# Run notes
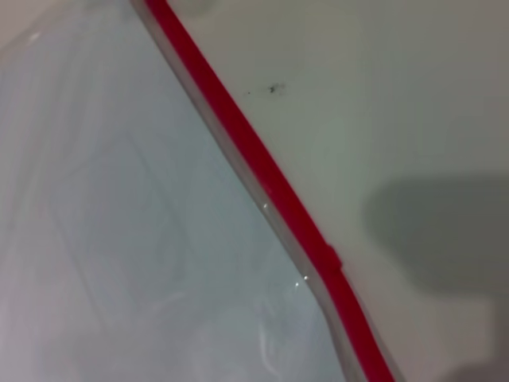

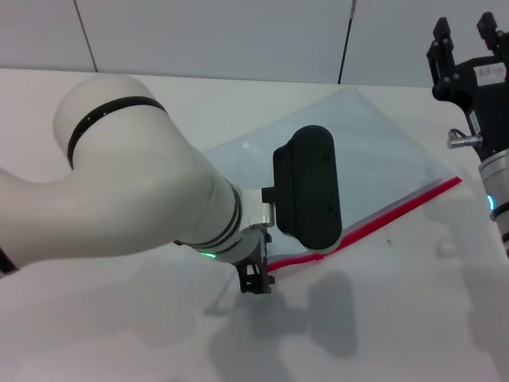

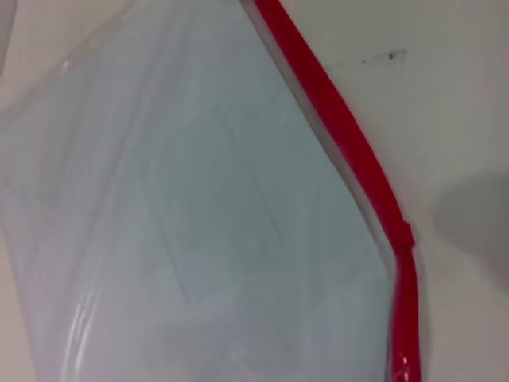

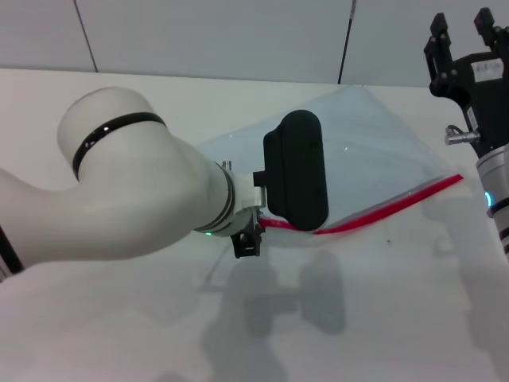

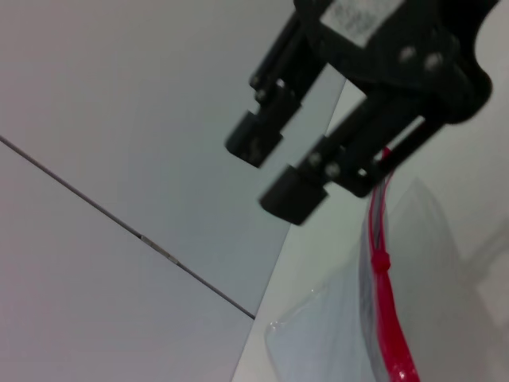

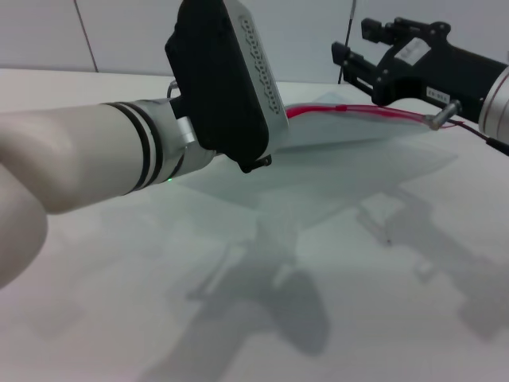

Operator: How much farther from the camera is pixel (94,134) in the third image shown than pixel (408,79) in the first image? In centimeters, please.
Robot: 9.4 cm
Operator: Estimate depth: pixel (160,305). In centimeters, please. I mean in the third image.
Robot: 27.0 cm
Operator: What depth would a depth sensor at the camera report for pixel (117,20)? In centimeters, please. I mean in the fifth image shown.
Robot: 43.1 cm
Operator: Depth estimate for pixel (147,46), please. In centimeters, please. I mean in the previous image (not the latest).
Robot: 45.0 cm
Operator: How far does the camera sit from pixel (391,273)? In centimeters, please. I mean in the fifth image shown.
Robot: 44.0 cm
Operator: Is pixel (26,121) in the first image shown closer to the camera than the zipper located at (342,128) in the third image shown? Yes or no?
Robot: No
